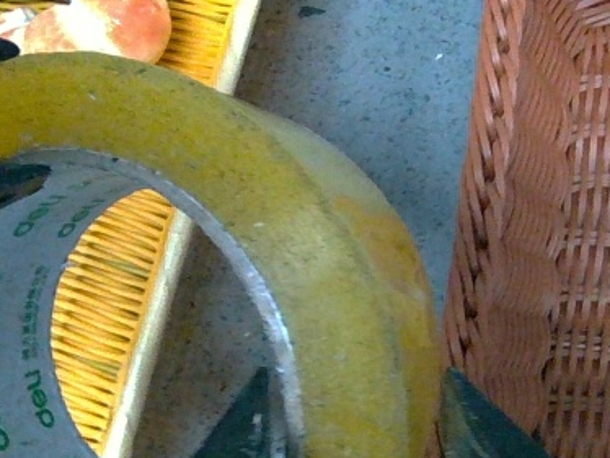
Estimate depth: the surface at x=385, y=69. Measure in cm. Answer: 30.5 centimeters.
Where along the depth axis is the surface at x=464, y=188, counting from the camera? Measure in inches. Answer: 8.4 inches.
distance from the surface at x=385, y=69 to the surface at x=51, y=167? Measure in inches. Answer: 8.8 inches.
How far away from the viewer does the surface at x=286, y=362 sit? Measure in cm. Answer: 9.1 centimeters.
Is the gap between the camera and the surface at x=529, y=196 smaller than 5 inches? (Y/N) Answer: N.
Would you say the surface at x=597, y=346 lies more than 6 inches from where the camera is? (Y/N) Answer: Y.
